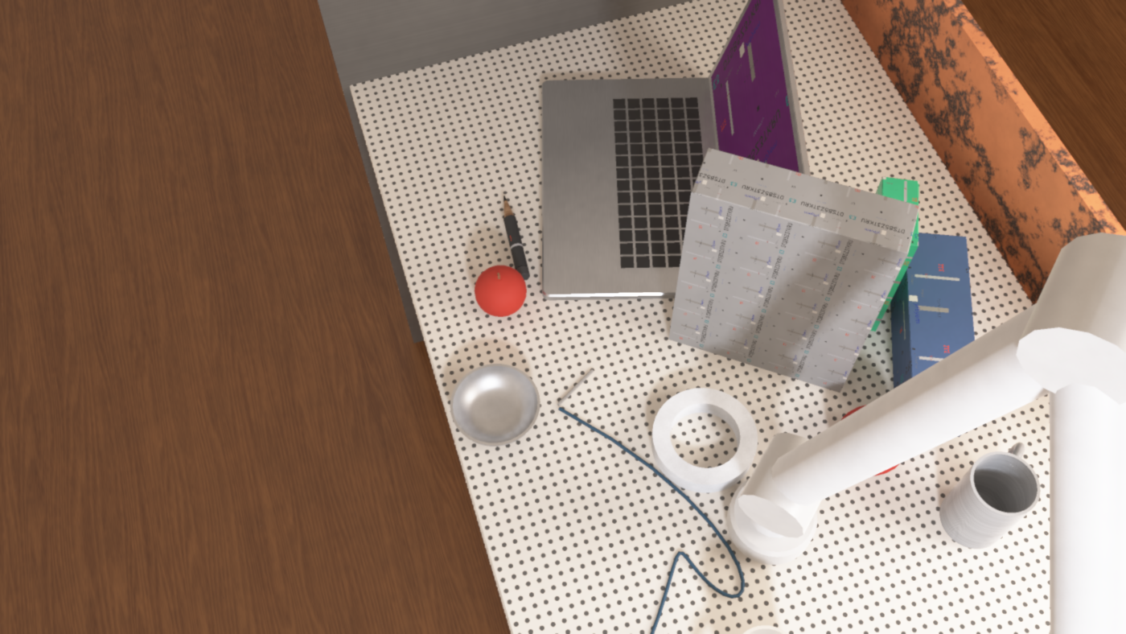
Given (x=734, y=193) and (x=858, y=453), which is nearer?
(x=858, y=453)

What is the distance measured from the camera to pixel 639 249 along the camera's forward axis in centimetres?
128.7

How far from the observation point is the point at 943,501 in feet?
3.72

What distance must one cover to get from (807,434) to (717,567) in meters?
0.18

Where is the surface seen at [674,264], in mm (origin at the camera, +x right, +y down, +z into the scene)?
(133, -63, 1276)

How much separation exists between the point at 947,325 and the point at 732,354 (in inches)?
9.24

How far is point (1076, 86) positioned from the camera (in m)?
2.37

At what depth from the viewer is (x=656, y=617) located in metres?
1.08

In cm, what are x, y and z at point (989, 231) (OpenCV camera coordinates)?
(54.5, -10.9, 136.3)

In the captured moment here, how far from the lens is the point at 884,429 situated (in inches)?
31.79

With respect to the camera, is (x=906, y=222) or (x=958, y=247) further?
(x=958, y=247)

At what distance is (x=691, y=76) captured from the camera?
1441 millimetres

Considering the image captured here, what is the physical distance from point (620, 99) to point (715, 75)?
5.02 inches

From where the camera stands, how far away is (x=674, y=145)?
1.37m

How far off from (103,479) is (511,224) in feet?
3.53

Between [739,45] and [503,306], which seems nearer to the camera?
[503,306]

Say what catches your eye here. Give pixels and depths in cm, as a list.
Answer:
- box (786, 268): 103.9 cm

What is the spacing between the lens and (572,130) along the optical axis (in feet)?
4.53
